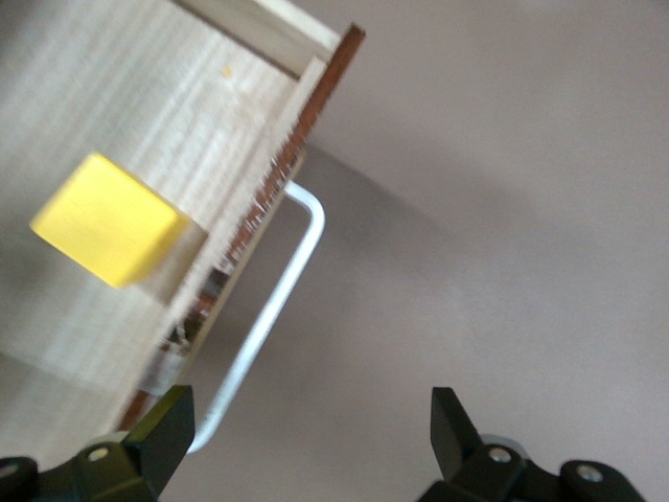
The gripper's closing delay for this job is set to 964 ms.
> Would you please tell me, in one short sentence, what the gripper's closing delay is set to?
The gripper's closing delay is set to 964 ms.
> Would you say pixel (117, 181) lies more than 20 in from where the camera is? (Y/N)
N.
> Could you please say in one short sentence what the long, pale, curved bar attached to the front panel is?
It is a drawer handle.
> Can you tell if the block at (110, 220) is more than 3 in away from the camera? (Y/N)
Y.
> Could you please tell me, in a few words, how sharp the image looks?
Somewhat blurry.
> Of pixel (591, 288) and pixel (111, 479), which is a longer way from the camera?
Pixel (591, 288).
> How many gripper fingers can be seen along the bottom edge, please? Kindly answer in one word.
Two
